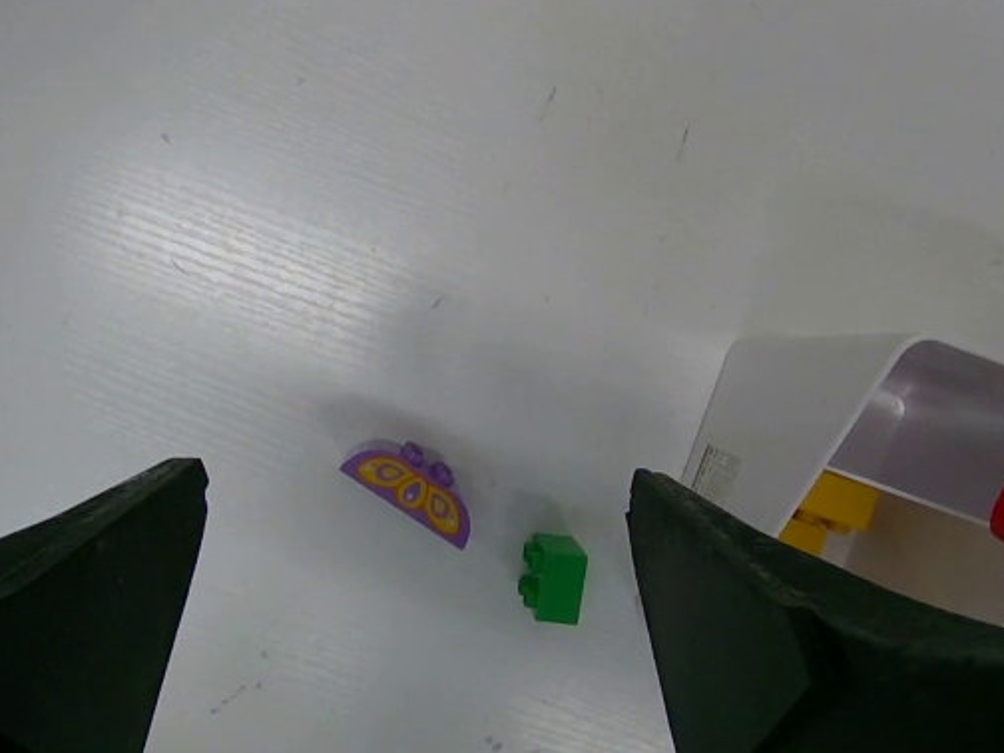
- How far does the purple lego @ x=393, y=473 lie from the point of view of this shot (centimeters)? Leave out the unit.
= 33.1
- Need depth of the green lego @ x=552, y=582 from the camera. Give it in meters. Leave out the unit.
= 0.339
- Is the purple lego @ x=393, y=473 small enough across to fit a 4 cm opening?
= yes
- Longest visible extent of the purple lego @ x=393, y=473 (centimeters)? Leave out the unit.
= 5.4
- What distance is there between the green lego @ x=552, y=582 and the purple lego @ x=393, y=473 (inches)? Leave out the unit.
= 3.3
